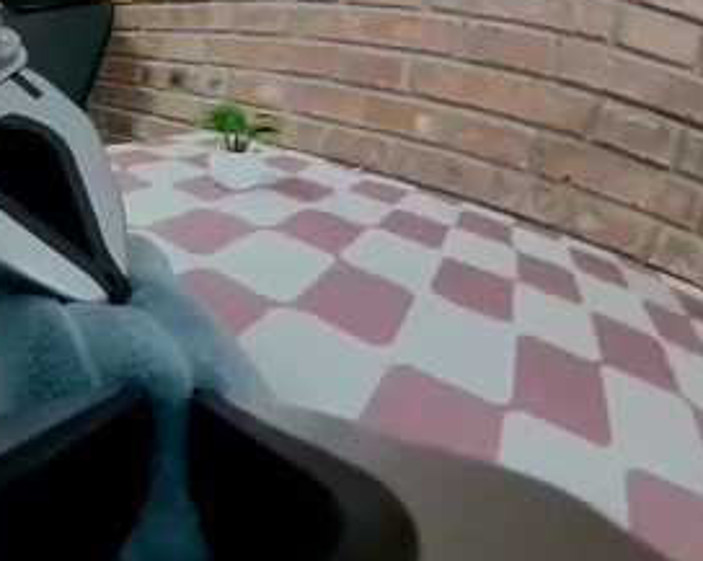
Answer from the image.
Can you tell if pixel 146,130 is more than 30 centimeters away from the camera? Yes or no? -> Yes.
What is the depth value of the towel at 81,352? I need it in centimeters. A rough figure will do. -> ~10 centimeters.
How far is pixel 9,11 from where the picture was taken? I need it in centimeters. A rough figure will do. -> ~54 centimeters.
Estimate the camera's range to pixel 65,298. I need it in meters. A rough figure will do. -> ~0.12 meters.
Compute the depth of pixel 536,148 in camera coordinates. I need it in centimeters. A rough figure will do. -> ~52 centimeters.
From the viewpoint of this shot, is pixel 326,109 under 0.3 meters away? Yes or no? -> No.
